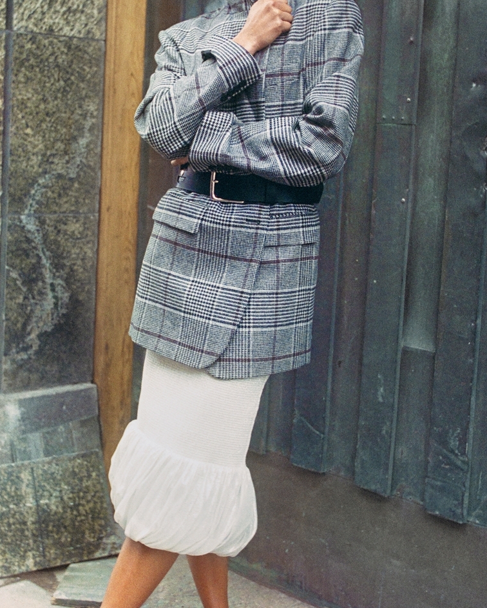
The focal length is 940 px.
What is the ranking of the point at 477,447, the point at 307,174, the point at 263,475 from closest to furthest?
the point at 307,174 < the point at 477,447 < the point at 263,475

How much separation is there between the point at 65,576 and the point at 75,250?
1147mm

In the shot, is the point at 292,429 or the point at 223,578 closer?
the point at 223,578

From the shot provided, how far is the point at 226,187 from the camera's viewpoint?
7.52 ft

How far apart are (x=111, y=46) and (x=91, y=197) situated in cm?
55

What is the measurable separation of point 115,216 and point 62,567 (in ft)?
4.15

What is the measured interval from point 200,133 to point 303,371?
103cm

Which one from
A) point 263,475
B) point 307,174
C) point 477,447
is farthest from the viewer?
point 263,475

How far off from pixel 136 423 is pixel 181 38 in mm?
1008

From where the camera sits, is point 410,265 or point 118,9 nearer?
point 410,265

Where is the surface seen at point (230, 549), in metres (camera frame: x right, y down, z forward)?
(-0.03, 0.63, 2.42)

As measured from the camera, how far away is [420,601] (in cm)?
276

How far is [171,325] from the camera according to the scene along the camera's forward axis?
2.32 meters

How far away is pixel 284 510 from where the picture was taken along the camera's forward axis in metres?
3.10

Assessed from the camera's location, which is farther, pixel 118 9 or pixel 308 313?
pixel 118 9

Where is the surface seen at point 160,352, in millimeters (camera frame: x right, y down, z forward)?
(-207, 120, 2333)

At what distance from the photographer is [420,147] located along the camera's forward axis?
2.67m

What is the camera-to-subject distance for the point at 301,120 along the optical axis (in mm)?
2185

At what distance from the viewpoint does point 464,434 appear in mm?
2618

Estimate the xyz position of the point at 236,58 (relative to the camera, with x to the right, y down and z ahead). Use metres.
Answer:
(-0.02, -0.57, 2.19)

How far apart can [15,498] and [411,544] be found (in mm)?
1363

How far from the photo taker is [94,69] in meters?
3.40

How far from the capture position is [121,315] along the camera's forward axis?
3.49 meters
